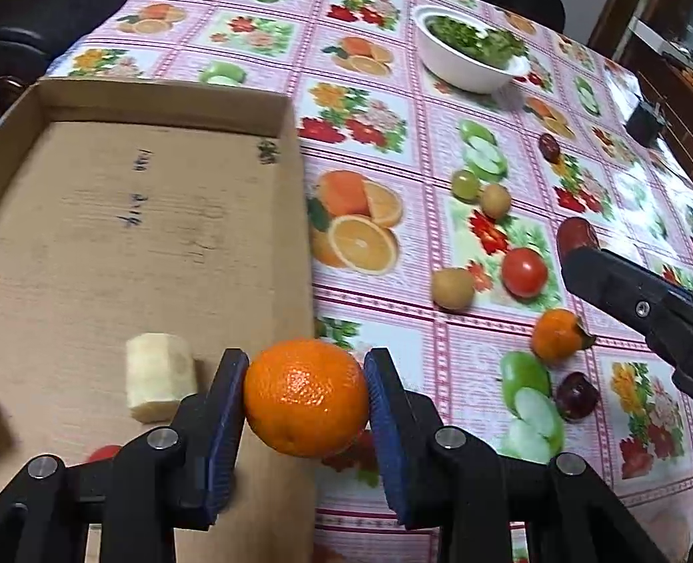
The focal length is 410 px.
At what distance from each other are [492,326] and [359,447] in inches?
4.63

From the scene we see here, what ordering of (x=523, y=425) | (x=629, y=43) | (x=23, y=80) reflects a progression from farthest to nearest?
(x=629, y=43), (x=23, y=80), (x=523, y=425)

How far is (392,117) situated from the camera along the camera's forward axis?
0.35 meters

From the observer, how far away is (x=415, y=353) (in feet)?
0.74

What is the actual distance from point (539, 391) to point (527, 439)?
0.03m

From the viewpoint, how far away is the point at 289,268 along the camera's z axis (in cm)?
21.1

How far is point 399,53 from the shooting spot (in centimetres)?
43.1

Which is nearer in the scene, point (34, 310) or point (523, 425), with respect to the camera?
point (34, 310)

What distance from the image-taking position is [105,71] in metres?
0.30

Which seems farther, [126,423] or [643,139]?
[643,139]

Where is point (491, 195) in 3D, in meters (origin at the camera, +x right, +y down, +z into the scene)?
(0.111, -0.063, 0.294)

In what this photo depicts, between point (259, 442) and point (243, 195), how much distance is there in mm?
153

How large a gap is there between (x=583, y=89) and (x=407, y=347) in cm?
56.4

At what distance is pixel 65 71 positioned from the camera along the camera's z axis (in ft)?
0.94

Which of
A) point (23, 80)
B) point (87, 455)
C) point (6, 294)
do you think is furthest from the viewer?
point (23, 80)

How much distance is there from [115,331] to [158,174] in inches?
4.53

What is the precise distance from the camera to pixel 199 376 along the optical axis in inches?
7.15

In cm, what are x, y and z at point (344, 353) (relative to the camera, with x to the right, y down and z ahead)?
(0.0, 2.0, 11.4)

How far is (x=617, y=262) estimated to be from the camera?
12.6 cm

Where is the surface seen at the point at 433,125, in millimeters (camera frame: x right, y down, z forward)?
(83, -142, 357)

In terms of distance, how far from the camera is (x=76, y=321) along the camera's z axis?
0.17 metres

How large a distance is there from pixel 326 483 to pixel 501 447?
99 mm

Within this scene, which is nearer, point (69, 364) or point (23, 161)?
point (69, 364)
